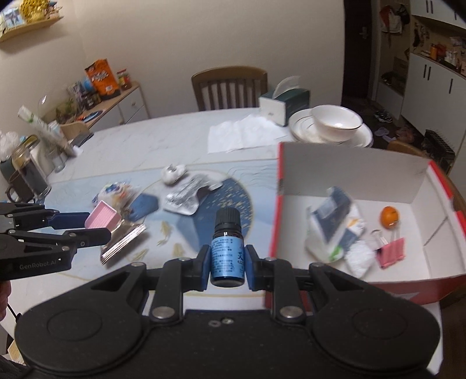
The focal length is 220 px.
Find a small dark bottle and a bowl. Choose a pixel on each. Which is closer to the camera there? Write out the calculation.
Small dark bottle: at (227, 266), depth ≈ 12.8 cm
Bowl: at (332, 120), depth ≈ 43.1 cm
Compare the depths: 12.8 < 43.1
Closer: small dark bottle
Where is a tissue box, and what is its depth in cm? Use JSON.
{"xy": [277, 109], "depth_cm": 53.5}
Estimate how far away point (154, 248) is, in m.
0.336
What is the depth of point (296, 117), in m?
0.489
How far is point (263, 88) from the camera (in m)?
1.085
